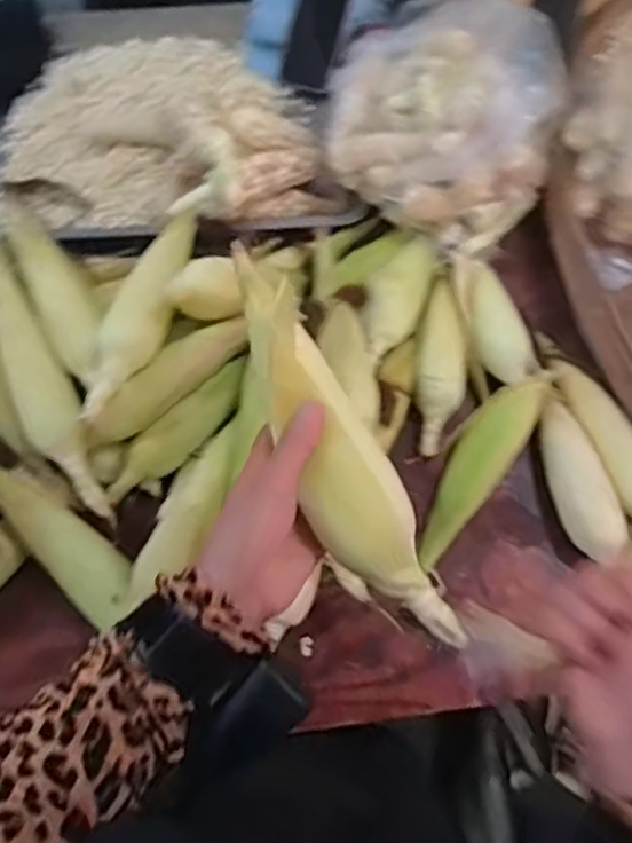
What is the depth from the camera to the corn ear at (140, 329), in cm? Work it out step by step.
Opposite edges: (193, 212), (88, 423)
True size across the view ≈ 23.8 cm
Size in the image = √((193 − 88)² + (423 − 212)²) = 236 px
Focal length ≈ 730 px
Depth = focal length × true size ÷ size in the image = 730 × 23.8 ÷ 236 = 73.6 cm
